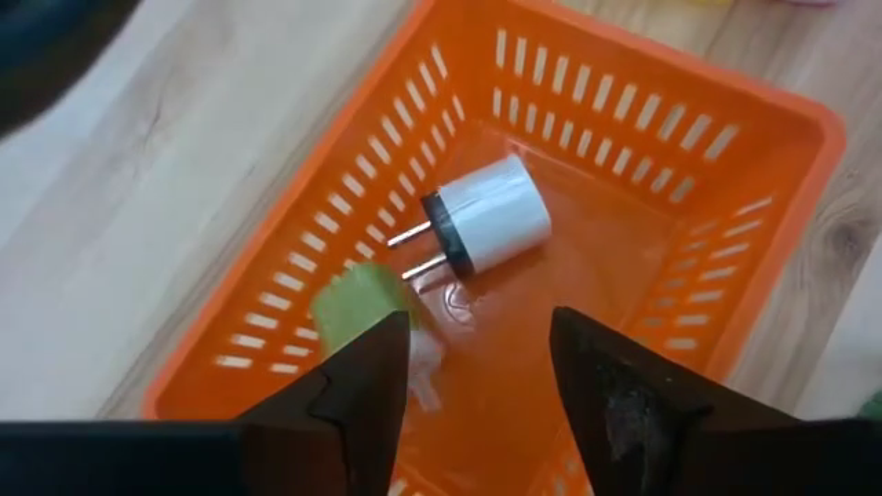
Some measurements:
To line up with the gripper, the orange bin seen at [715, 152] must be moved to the left in this image.
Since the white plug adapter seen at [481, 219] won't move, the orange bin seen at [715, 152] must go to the left in the image to meet it.
